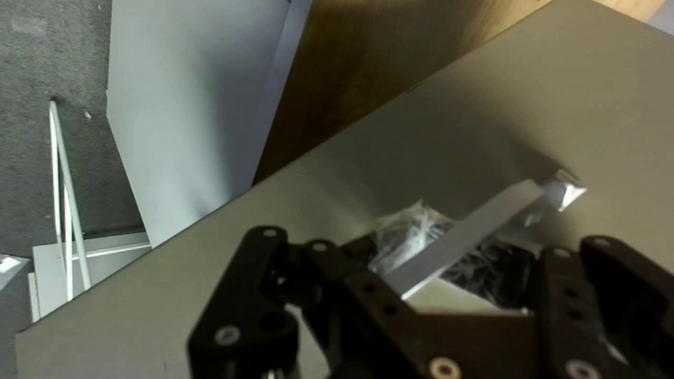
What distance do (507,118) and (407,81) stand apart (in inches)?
9.03

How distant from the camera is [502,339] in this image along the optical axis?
8.6cm

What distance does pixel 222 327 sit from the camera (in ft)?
0.281

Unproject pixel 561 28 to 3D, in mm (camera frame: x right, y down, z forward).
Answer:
(133, -97, 231)

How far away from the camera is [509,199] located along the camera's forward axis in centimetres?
15.5

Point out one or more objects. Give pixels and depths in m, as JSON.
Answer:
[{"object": "metal handle", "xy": [463, 241], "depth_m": 0.134}]

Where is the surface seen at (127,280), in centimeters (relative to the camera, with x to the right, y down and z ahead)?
(-9.9, 4.2, 18.0)

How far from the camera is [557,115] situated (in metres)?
0.202

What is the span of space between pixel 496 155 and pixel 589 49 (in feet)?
0.309

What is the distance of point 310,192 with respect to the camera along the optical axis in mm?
194

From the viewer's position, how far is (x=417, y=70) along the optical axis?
41.7 cm

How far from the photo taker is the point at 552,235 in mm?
167

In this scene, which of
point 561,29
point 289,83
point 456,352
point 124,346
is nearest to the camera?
point 456,352

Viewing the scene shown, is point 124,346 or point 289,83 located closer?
point 124,346

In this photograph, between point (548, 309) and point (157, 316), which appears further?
point (157, 316)

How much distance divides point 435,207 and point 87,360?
167mm

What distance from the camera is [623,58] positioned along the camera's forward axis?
0.704ft

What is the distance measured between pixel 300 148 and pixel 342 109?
6.0 centimetres
